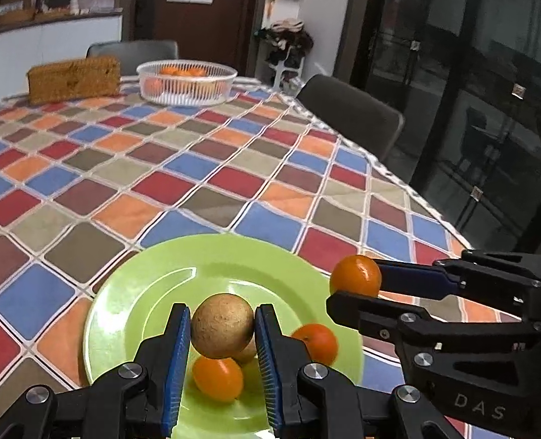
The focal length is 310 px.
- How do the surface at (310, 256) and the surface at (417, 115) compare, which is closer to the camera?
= surface at (310, 256)
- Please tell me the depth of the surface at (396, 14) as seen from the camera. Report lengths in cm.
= 140.5
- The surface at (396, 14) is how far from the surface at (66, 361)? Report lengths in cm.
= 199.7
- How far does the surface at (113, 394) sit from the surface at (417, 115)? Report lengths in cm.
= 173.8
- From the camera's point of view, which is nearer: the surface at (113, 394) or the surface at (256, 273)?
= surface at (113, 394)
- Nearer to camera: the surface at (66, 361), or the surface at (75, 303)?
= surface at (66, 361)
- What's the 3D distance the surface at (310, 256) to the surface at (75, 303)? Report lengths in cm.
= 24.6
